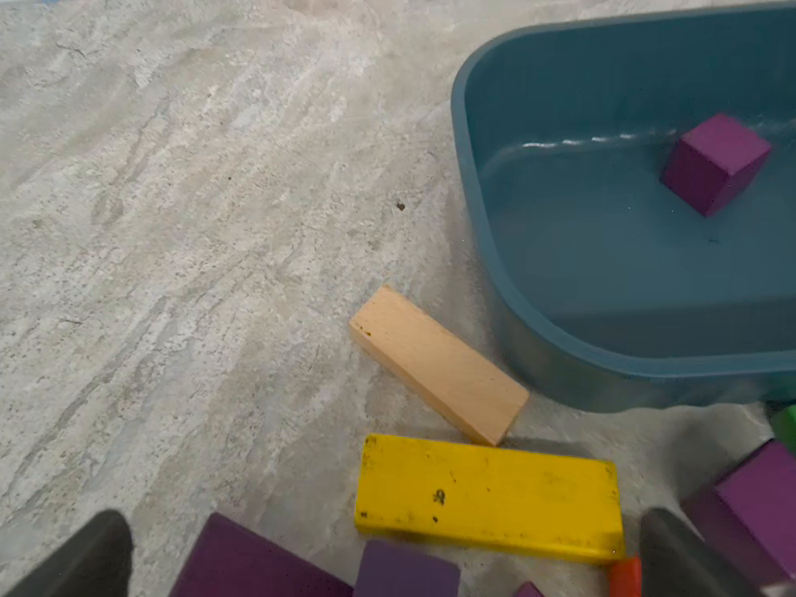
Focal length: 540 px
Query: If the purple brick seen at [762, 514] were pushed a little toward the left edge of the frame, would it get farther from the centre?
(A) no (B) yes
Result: A
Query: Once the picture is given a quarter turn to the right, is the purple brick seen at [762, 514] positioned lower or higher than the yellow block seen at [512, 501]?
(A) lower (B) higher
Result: A
